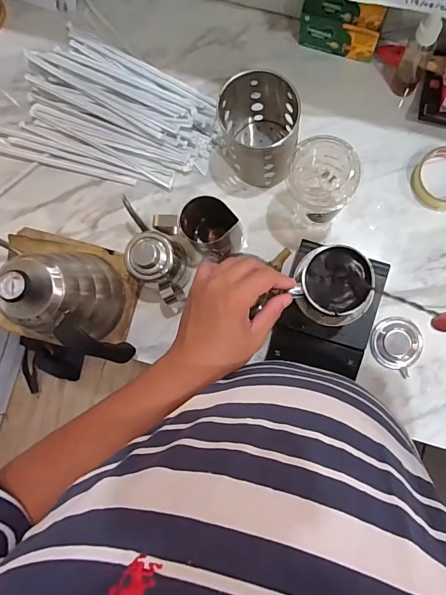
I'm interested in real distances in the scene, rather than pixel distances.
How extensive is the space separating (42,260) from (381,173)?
47.8 centimetres

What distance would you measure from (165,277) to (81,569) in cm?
38.5

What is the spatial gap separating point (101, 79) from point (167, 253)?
308 millimetres

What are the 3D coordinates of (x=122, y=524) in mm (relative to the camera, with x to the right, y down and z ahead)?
(-48, 113, 204)

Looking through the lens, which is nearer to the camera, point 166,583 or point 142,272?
point 166,583

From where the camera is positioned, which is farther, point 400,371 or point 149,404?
point 400,371

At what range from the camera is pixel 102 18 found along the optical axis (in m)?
0.662

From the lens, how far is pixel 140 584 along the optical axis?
17.1 cm

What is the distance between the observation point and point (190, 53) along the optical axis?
0.643 meters

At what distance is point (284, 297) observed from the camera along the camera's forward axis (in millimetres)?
418

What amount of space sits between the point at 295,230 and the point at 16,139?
447 mm

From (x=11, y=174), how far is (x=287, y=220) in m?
0.425

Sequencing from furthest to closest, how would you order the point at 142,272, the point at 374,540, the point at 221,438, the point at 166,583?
the point at 142,272 → the point at 221,438 → the point at 374,540 → the point at 166,583

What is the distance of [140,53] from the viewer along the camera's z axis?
0.649 m

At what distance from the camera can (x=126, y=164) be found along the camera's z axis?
0.633 m

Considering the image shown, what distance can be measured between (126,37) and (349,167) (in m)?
0.426

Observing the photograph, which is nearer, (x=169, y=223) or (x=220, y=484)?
(x=220, y=484)

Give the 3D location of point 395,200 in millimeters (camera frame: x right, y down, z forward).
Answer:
(257, -143, 575)

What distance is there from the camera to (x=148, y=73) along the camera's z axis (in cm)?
63.7

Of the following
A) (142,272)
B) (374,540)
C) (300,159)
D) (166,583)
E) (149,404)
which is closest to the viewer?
(166,583)

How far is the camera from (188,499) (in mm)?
216

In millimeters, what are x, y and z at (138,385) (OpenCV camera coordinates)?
(-76, 83, 385)

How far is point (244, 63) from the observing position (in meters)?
0.621
